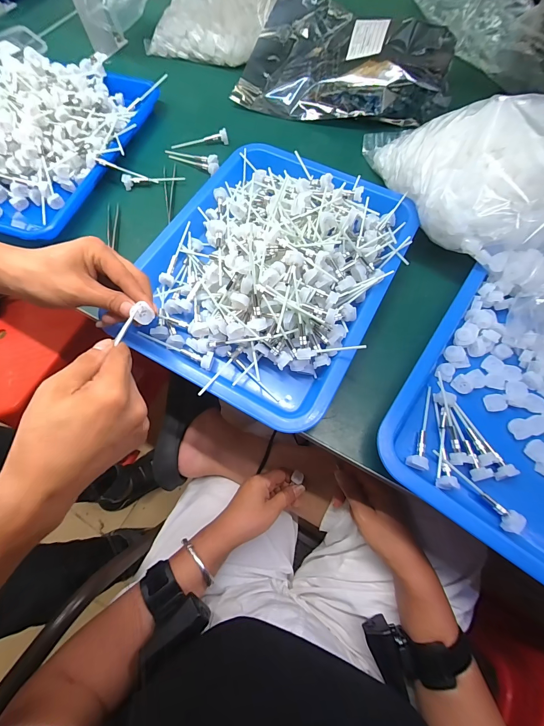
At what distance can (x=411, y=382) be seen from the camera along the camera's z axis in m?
0.298

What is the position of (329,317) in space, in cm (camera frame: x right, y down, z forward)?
(5.3, -4.3, 28.7)

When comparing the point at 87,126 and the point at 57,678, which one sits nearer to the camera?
the point at 57,678

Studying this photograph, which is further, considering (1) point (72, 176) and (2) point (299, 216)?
(1) point (72, 176)

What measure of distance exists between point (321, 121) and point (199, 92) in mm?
226

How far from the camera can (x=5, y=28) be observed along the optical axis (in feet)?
2.044

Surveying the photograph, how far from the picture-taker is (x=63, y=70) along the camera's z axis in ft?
1.428

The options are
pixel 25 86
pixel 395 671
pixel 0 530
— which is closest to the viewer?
pixel 0 530

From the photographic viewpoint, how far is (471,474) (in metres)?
0.287

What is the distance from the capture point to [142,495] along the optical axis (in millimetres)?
979

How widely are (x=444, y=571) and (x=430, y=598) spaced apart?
67 mm

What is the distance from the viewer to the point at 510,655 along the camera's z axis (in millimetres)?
491

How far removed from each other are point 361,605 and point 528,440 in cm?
28.6

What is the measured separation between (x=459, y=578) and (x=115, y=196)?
676 millimetres

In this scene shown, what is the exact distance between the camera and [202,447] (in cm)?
51.8

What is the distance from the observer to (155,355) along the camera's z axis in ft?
1.011

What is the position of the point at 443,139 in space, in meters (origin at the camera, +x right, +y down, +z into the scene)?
(0.188, -0.245, 0.332)

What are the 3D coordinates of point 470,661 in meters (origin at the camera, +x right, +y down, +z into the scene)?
(0.203, 0.304, 0.321)

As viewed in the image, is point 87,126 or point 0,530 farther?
point 87,126

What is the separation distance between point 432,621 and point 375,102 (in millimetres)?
664

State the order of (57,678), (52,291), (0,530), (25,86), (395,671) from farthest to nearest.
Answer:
(25,86) > (395,671) > (57,678) > (52,291) > (0,530)

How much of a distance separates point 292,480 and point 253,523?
3.17 inches

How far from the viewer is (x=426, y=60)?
0.460 meters
